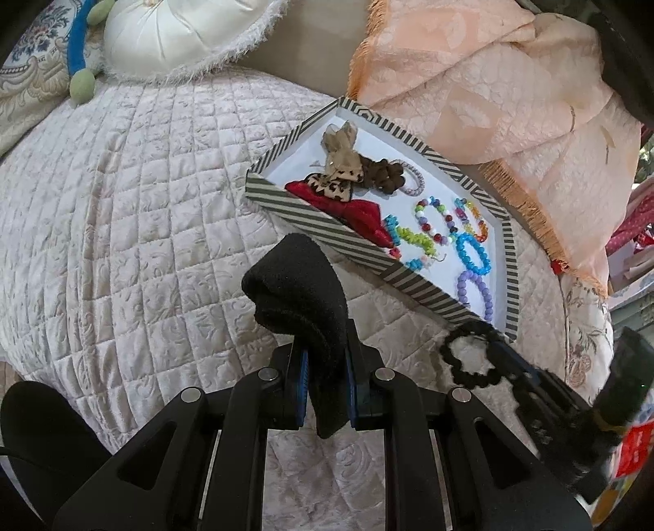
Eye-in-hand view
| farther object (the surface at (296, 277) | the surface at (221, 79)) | the surface at (221, 79) |
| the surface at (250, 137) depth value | 26.6 centimeters |
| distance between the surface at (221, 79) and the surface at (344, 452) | 51.4 centimeters |
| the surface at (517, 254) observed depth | 35.8 centimeters |
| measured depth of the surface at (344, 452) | 15.1 centimeters |
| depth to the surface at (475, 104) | 29.6 centimeters |
